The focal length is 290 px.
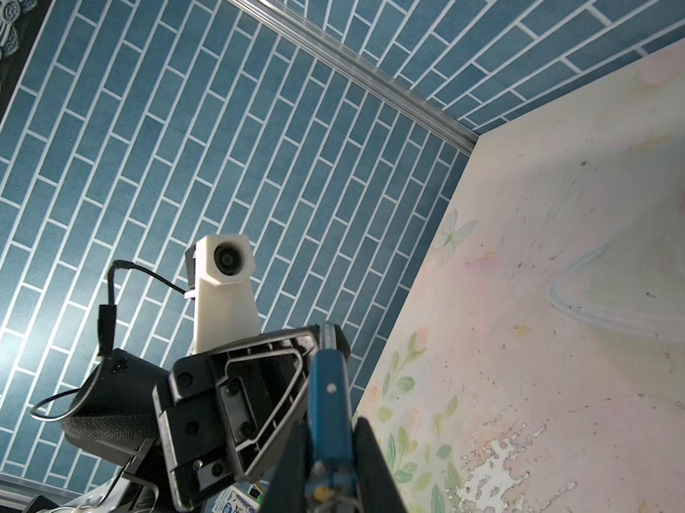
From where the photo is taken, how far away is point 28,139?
504 mm

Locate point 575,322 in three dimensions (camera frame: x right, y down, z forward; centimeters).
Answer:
(23.4, 6.3, 30.5)

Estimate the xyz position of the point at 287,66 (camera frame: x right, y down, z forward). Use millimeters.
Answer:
(-113, -361, 601)

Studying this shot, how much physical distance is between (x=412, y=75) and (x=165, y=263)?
1.988 feet

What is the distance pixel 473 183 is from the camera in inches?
23.10

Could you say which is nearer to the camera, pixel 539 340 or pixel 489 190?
pixel 539 340

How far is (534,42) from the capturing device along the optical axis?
1.396 ft

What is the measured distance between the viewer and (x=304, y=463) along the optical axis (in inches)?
2.64

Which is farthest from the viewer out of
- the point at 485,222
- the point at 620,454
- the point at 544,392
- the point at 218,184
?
the point at 218,184

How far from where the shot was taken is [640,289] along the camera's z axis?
0.269 m

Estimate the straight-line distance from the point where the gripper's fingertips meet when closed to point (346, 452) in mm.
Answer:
30

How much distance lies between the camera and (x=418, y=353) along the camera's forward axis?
515 mm

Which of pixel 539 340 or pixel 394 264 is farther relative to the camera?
pixel 394 264

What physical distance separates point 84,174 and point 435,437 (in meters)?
0.734

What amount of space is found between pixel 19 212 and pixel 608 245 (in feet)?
2.925

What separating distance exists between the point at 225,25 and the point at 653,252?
2.354 ft

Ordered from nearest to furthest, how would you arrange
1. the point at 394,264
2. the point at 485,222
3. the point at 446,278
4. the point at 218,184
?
1. the point at 485,222
2. the point at 446,278
3. the point at 218,184
4. the point at 394,264

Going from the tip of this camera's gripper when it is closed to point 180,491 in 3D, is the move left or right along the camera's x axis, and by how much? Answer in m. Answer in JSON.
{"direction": "left", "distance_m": 0.069}

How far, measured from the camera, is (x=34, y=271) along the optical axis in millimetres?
518

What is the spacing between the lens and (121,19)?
52.8cm

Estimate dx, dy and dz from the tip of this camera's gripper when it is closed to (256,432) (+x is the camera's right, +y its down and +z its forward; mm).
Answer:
(-36, 26, 43)

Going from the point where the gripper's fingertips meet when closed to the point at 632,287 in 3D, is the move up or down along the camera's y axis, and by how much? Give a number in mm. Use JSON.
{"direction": "up", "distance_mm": 28}

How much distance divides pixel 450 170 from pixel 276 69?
0.432 m

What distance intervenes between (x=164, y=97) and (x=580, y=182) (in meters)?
0.687

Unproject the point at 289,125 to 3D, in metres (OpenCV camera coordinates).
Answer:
(-0.111, -0.253, 0.608)

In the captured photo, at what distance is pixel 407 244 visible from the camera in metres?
0.687

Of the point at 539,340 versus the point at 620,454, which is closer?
the point at 620,454
